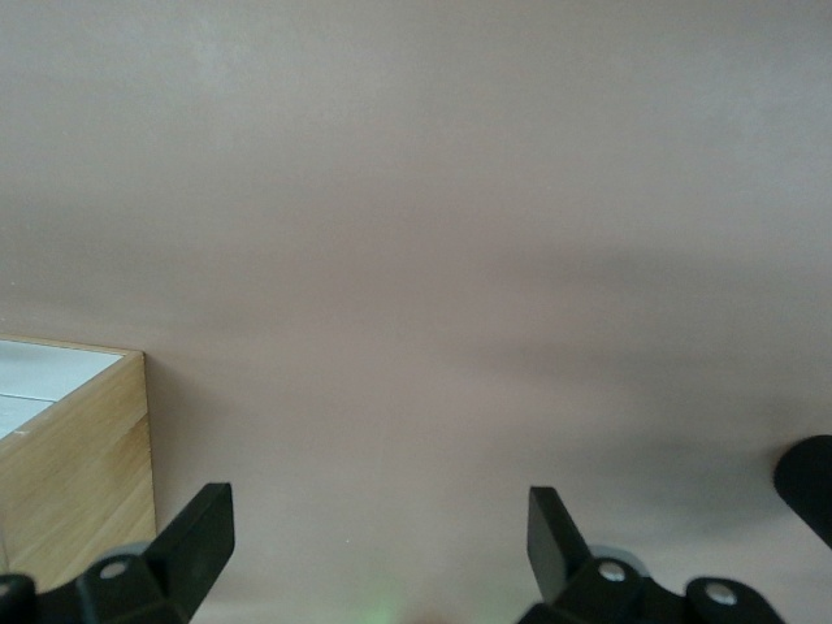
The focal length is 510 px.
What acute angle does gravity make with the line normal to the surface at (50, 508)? approximately 90°
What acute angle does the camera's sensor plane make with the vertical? approximately 71°
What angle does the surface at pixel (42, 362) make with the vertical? approximately 0°
